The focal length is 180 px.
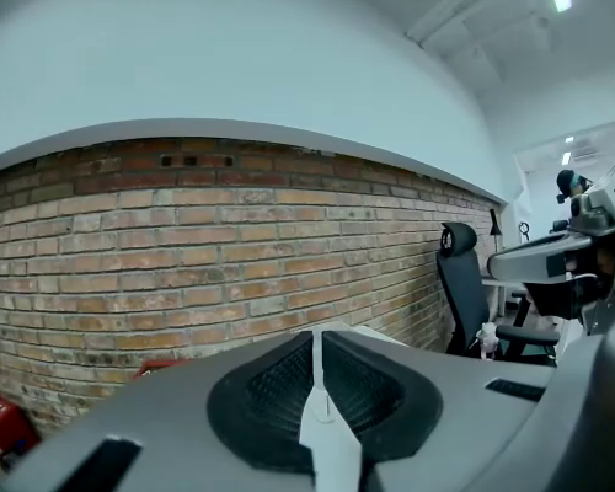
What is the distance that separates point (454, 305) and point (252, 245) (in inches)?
32.64

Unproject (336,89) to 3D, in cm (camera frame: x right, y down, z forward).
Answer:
(9.2, -51.9, 49.7)

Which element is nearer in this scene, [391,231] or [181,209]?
[181,209]

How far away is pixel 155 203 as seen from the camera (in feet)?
1.378

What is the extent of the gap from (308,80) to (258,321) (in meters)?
0.752

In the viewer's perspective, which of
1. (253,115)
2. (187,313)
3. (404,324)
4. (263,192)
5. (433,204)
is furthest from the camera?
(433,204)

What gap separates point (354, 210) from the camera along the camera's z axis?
68.5 cm

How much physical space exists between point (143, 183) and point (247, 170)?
1.007ft

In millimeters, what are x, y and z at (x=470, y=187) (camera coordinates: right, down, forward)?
(1178, -421, 1041)

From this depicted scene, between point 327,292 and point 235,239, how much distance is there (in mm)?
346

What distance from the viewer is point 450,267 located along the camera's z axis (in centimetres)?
70.1

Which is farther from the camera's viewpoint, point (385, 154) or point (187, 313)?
point (385, 154)

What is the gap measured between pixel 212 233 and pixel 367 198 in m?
0.576

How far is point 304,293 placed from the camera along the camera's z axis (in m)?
0.589

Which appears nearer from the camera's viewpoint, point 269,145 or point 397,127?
point 269,145

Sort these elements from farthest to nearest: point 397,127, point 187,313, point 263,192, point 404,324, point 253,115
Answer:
point 404,324, point 397,127, point 263,192, point 187,313, point 253,115

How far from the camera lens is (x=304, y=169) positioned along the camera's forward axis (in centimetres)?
60.6

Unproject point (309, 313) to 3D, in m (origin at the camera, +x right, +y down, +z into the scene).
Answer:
(0.005, 0.222, 0.593)

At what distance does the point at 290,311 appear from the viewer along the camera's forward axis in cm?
56.8

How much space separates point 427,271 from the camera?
855 mm

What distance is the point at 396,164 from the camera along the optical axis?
2.335 feet

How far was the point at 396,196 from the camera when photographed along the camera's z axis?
0.785m

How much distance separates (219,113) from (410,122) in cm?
76.3
